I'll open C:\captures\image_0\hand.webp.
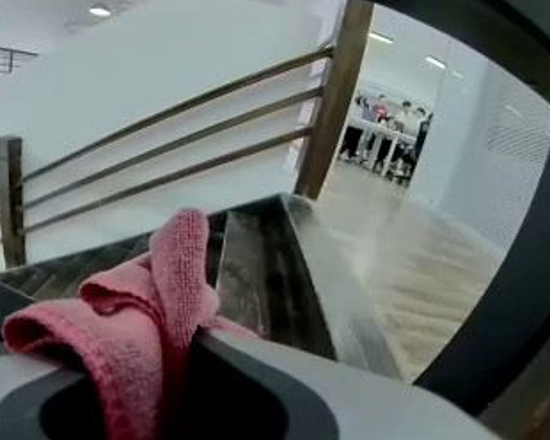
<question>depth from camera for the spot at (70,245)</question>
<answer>Approx. 1.362 m</answer>
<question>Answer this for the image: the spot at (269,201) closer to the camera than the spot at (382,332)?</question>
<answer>No</answer>
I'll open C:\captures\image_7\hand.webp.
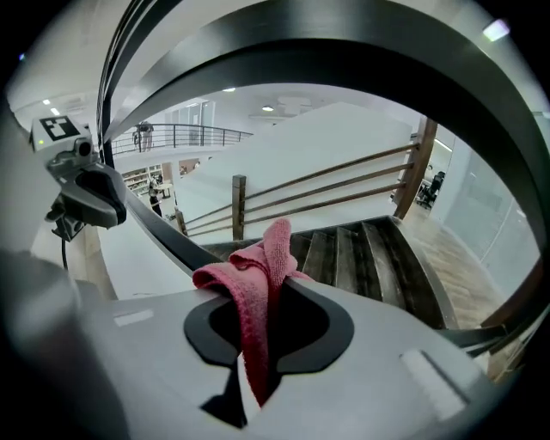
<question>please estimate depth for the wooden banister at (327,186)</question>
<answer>Approx. 1.207 m</answer>
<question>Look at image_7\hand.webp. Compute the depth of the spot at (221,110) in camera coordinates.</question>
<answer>Approx. 4.296 m</answer>
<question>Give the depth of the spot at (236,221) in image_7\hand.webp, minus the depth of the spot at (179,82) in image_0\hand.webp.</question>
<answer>0.701 m</answer>
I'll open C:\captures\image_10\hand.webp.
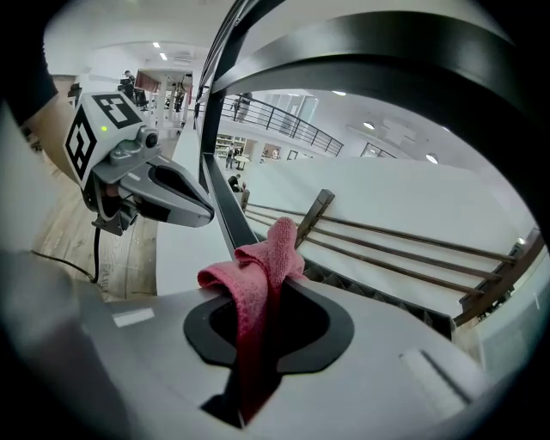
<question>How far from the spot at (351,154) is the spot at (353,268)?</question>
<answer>Approx. 6.658 m</answer>
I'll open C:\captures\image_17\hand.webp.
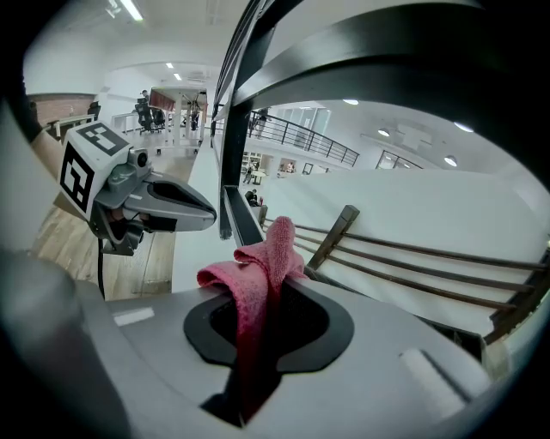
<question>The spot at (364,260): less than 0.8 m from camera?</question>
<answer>No</answer>
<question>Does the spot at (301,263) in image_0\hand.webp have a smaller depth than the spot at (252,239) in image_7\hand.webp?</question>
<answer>Yes</answer>
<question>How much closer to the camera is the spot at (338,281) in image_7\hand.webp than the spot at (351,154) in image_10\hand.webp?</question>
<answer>5.067 m</answer>
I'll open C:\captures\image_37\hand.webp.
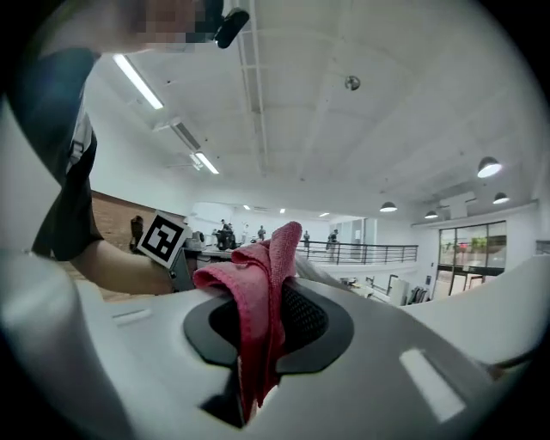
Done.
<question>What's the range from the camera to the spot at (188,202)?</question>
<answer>Approx. 4.321 m</answer>
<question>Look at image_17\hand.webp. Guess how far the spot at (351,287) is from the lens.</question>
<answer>Approx. 1.207 m</answer>
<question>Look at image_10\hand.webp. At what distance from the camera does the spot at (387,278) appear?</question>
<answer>Approx. 0.890 m</answer>
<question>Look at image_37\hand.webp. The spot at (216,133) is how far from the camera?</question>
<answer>Approx. 2.678 m</answer>
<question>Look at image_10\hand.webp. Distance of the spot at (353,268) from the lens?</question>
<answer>Approx. 1.177 m</answer>
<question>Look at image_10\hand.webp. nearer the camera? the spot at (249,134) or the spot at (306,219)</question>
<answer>The spot at (306,219)</answer>
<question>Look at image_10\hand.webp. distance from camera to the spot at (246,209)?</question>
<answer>Approx. 3.237 m</answer>
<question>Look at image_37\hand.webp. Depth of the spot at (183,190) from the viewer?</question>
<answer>Approx. 4.008 m</answer>
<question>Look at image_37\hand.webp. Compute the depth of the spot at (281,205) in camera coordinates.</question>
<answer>Approx. 4.433 m</answer>
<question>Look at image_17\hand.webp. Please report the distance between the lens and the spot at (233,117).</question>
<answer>Approx. 0.177 m</answer>
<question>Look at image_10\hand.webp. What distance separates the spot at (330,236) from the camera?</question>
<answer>Approx. 1.408 m</answer>
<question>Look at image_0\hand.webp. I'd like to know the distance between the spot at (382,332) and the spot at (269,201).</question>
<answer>Approx. 0.843 m</answer>
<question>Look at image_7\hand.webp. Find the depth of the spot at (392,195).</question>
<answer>Approx. 0.984 m</answer>
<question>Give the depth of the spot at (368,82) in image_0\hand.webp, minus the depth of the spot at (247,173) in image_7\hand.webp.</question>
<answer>3.362 m</answer>
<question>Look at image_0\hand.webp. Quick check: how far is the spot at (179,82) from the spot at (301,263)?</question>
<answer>Approx. 1.005 m</answer>
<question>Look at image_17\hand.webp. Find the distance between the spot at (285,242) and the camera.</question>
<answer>Approx. 0.094 m</answer>
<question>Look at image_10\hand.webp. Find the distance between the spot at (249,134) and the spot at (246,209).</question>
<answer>Approx. 2.352 m</answer>
